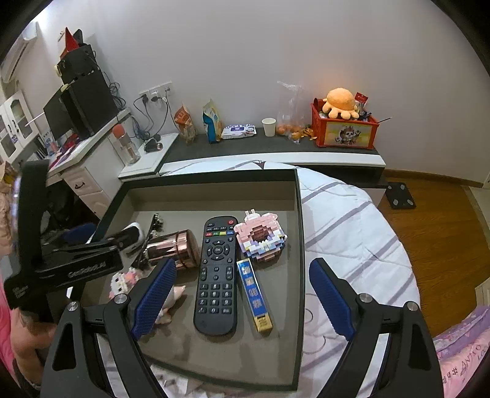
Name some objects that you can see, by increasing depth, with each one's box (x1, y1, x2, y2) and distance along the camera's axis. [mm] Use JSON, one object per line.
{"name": "gray tray with black rim", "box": [82, 169, 305, 391], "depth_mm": 147}
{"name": "blue and gold box", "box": [236, 258, 273, 332], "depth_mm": 152}
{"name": "black remote control", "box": [194, 216, 238, 336], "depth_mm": 165}
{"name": "pink plush toy", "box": [109, 268, 186, 324], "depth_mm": 190}
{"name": "rose gold metal cup", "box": [143, 230, 199, 270], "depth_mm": 192}
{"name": "pink building block toy", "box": [234, 209, 287, 262], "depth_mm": 210}
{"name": "orange octopus plush", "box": [322, 88, 359, 120], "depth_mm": 686}
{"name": "red storage box", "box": [311, 98, 379, 149], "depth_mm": 780}
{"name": "white paper cup", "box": [262, 118, 276, 137], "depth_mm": 903}
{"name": "blue snack bag", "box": [203, 99, 223, 143], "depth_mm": 919}
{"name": "clear plastic bottle", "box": [112, 124, 141, 164], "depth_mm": 955}
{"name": "white wet wipes pack", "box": [221, 124, 257, 139], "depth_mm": 998}

